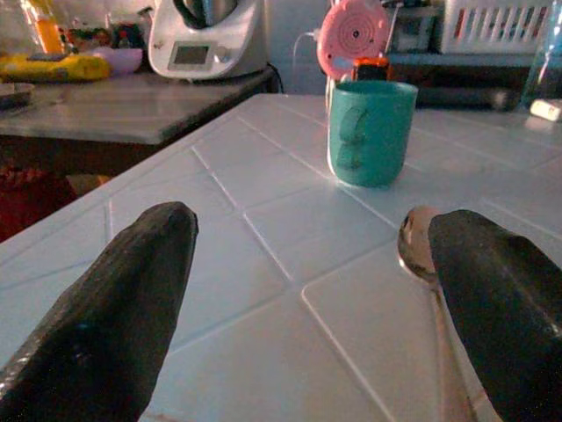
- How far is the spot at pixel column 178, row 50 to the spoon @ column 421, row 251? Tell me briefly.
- roughly 846 millimeters
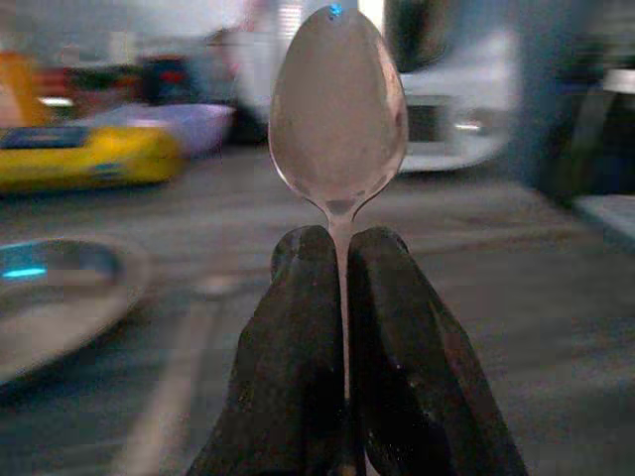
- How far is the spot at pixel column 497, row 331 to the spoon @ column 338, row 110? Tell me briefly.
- roughly 196 millimeters
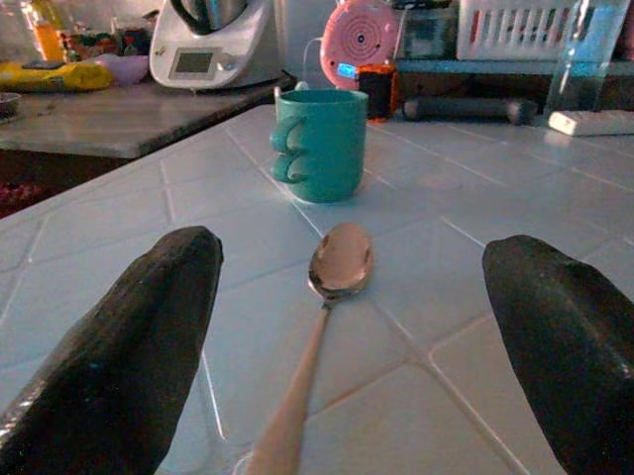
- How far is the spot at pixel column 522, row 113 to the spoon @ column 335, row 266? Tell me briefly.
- roughly 491 millimeters
